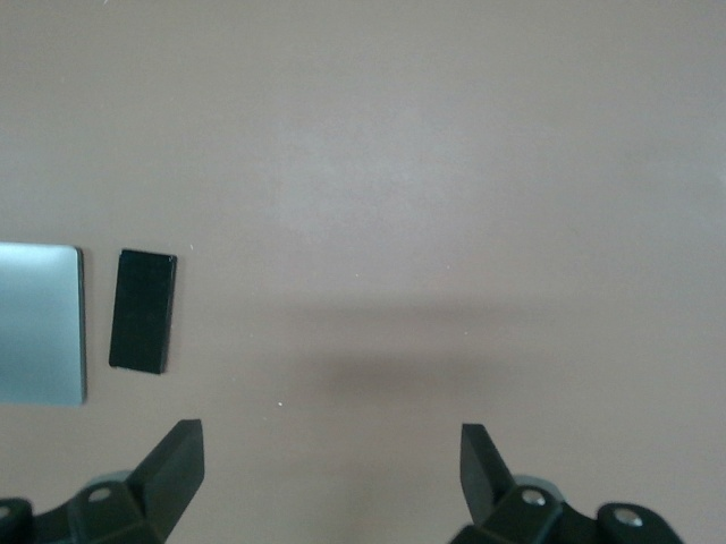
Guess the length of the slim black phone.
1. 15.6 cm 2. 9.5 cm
1
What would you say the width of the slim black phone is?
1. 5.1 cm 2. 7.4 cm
2
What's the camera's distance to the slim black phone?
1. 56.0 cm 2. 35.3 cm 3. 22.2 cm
1
